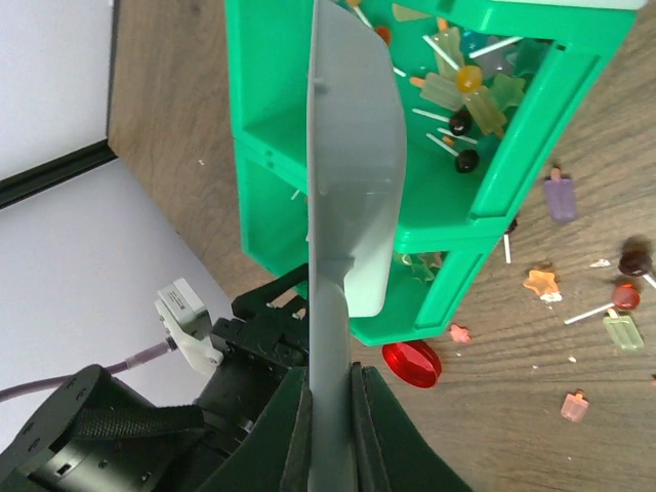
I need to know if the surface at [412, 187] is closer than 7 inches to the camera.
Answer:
No
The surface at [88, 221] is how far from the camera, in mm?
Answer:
663 millimetres
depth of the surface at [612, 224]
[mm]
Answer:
226 millimetres
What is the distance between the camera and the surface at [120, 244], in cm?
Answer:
67.6 centimetres
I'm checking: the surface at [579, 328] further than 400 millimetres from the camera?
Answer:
No
